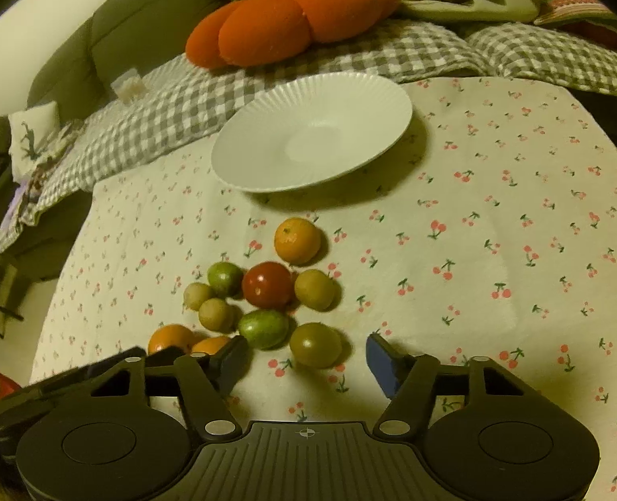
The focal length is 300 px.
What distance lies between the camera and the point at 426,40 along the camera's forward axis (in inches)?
12.73

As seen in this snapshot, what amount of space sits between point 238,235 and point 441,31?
438 millimetres

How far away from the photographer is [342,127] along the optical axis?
0.31m

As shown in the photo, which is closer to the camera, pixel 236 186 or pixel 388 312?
pixel 388 312

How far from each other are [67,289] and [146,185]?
205mm

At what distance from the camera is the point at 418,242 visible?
20.8 centimetres

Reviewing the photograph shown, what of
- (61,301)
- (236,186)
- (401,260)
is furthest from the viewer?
(61,301)

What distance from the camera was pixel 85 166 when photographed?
467 millimetres

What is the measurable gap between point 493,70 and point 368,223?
1.015 ft

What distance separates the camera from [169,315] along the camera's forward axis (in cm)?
24.8

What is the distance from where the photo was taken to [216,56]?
13.83 inches

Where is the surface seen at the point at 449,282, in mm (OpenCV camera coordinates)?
(95, 21, 184)

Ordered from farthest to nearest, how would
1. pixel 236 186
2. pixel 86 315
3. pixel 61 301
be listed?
pixel 61 301 → pixel 86 315 → pixel 236 186

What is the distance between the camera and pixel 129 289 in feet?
0.94

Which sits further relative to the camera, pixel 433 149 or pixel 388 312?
pixel 433 149

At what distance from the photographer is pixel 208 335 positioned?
0.22 meters

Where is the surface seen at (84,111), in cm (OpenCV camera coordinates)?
(-87.8, -56.7, 83.0)

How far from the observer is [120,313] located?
273 mm

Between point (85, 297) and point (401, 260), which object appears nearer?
point (401, 260)

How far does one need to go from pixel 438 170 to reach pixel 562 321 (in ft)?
0.54

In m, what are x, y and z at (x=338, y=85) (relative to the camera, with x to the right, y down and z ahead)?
(0.036, -0.199, 0.318)

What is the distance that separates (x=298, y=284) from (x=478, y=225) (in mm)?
143

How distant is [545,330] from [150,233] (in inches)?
15.72
